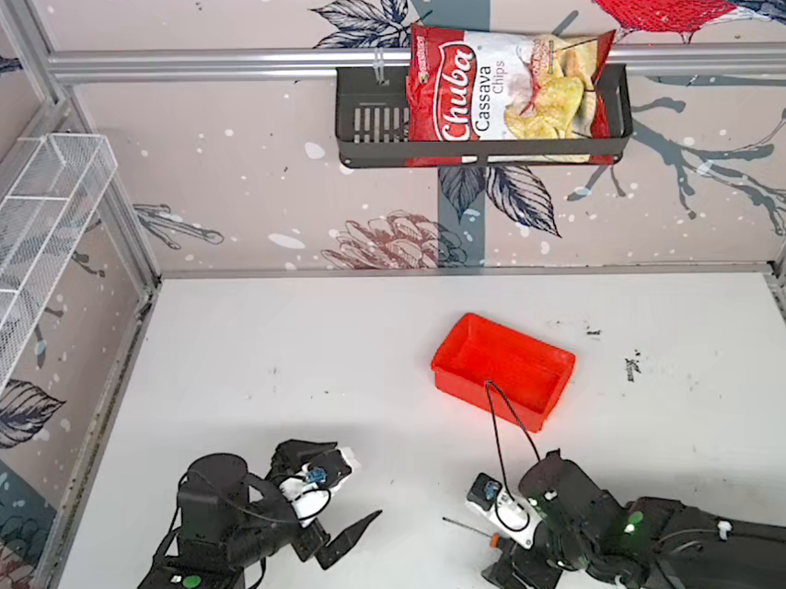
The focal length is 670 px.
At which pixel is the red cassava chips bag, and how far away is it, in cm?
(466, 83), 89.0 cm
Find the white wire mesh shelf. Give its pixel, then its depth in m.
(19, 251), 0.829 m
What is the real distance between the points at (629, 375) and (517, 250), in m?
0.317
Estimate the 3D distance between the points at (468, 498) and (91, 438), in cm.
66.0
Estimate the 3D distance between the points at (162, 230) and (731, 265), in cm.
105.9
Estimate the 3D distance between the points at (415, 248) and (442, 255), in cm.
5.3
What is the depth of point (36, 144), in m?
0.894
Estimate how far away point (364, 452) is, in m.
0.982
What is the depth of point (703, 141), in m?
1.081
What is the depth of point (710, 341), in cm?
113.5
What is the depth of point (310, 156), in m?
1.105
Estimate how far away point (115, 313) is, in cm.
118.8
